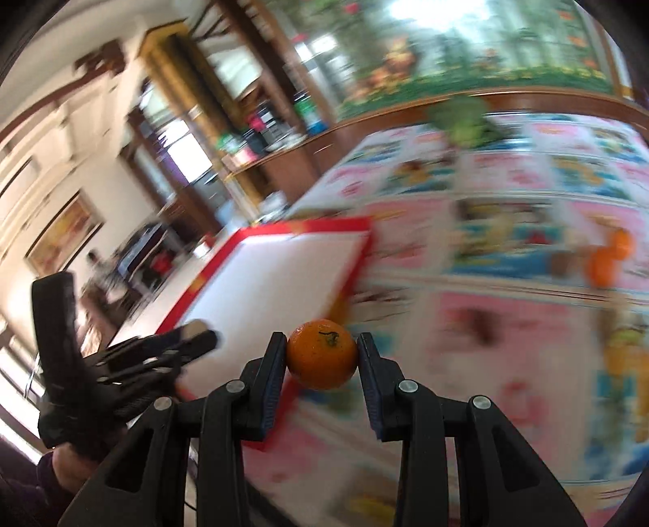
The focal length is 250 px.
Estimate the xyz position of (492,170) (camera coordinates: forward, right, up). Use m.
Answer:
(0.275, 0.246, 0.149)

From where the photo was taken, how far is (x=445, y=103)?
0.328 m

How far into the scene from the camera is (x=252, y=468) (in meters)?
0.147

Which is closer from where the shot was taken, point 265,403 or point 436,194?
point 265,403

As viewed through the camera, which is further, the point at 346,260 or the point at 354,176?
the point at 354,176

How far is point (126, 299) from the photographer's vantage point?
9.758 feet

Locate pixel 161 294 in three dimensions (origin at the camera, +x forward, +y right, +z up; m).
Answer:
(2.967, -2.232, -0.277)

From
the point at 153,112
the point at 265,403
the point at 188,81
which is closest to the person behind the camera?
the point at 265,403

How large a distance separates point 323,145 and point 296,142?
17.0 cm

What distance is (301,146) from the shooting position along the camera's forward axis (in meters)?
1.388

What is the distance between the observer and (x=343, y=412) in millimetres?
159

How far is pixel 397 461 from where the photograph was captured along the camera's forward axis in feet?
0.382

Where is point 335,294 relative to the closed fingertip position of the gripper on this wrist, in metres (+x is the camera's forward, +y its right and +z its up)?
(0.082, 0.010, 0.019)

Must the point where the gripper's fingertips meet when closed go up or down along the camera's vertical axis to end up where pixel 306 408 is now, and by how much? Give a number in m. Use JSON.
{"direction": "down", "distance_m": 0.068}

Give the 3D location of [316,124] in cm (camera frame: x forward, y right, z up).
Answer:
(133.9, -3.0, 91.7)

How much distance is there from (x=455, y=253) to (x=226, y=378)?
0.844 ft

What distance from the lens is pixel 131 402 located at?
100 mm

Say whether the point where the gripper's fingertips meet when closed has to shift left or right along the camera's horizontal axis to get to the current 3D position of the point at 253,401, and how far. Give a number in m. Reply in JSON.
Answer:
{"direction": "left", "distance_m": 0.023}

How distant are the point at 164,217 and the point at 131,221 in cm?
73.8

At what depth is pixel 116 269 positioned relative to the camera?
2.635 metres

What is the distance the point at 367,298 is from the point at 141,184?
5.151 meters

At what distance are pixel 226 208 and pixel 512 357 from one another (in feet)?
14.121

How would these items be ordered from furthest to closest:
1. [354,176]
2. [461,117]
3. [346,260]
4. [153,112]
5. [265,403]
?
1. [153,112]
2. [354,176]
3. [461,117]
4. [346,260]
5. [265,403]

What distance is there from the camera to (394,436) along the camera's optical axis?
6.2 centimetres

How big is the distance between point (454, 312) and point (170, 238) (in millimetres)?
3939

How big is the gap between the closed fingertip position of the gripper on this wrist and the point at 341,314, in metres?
0.095

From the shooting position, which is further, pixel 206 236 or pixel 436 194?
pixel 206 236
